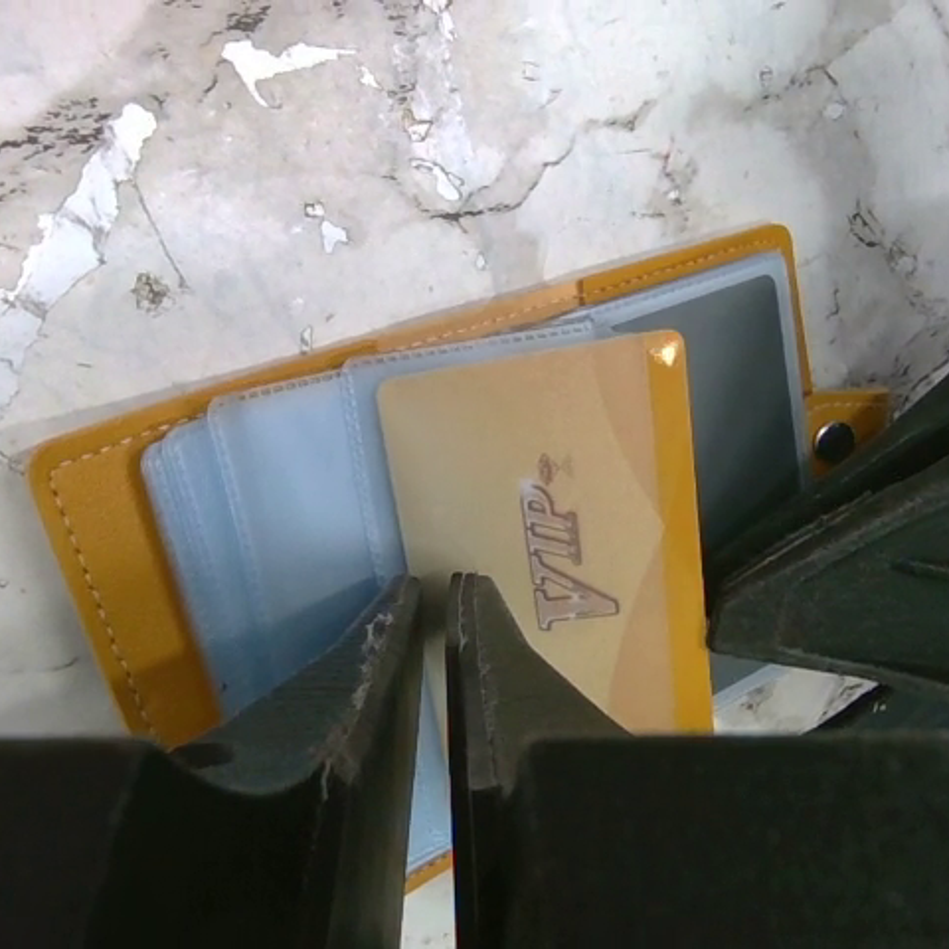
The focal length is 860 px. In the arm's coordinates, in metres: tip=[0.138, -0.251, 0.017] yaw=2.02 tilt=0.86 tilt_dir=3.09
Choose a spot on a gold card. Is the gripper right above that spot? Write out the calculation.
Gold card: pixel (538, 443)
Where the gripper would land: (415, 580)
Error right in the image ≈ 0.017 m
Error up in the image ≈ 0.025 m
Image right, in the arm's axes = (cos(yaw), sin(yaw)) = (cos(2.02), sin(2.02)) = (-0.434, 0.901)
Image up, in the arm's axes = (-sin(yaw), cos(yaw)) = (-0.901, -0.434)
Move = error right × image right + error up × image up = 0.017 × (-0.434, 0.901) + 0.025 × (-0.901, -0.434) = (-0.030, 0.004) m
Target = tip + move = (0.138, -0.251) + (-0.030, 0.004) = (0.108, -0.247) m
Length of the move = √((-0.030)² + 0.004²) = 0.030 m
Lined up (within 0.02 m)? 0.030 ≥ 0.02, so no
